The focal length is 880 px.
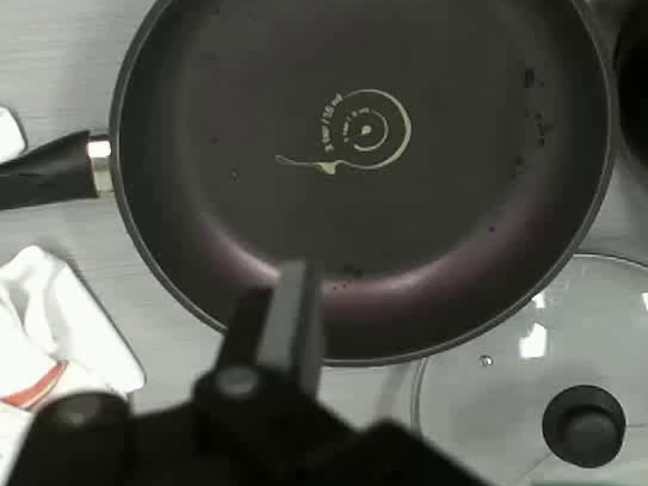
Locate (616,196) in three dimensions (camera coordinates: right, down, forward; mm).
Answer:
(211, -33, 616)

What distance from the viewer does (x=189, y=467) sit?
4.46 inches

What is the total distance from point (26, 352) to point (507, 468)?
391mm

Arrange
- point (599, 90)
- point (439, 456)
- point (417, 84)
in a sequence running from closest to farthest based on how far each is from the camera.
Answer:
1. point (439, 456)
2. point (599, 90)
3. point (417, 84)

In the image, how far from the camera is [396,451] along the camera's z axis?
3.75 inches

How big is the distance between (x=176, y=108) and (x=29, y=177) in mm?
96

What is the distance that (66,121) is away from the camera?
574 millimetres

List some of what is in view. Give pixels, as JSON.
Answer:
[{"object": "clear glass lid", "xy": [582, 361]}]

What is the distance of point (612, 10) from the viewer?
55.8 centimetres

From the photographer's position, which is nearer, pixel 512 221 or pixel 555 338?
pixel 512 221

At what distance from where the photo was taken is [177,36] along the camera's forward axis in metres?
0.527

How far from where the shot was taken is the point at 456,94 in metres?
0.571

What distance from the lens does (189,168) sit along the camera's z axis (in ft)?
1.886

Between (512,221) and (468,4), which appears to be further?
(512,221)

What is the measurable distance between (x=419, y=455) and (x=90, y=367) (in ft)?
1.846

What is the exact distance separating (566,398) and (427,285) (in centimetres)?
13.2

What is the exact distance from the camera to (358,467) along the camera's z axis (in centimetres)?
9.3

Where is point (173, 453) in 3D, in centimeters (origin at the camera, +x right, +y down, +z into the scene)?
(-1.9, 2.6, 11.3)
